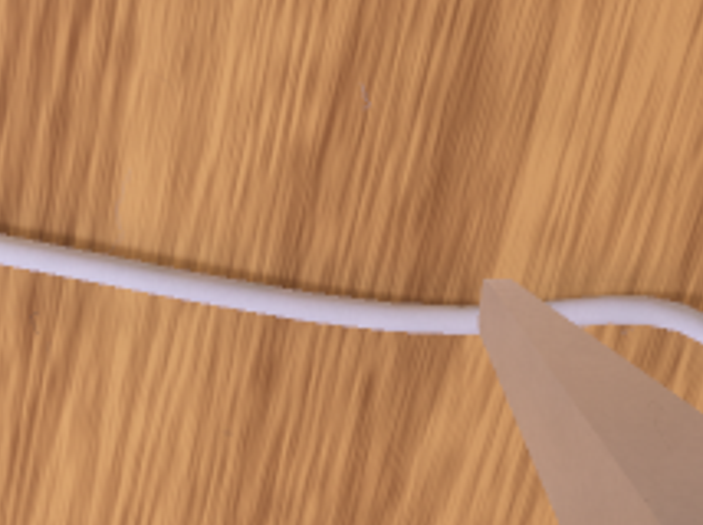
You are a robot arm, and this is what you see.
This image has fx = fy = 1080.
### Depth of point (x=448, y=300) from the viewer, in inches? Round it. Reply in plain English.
Point (x=448, y=300) is at a depth of 8 in.

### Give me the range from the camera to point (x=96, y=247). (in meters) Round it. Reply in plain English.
Point (x=96, y=247) has a depth from the camera of 0.20 m.

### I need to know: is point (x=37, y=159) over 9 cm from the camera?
Yes

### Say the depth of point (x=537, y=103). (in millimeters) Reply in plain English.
From where the picture was taken, point (x=537, y=103) is about 200 mm away.

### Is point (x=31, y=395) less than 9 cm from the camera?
No

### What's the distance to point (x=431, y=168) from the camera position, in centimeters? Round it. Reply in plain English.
The camera is separated from point (x=431, y=168) by 20 cm.

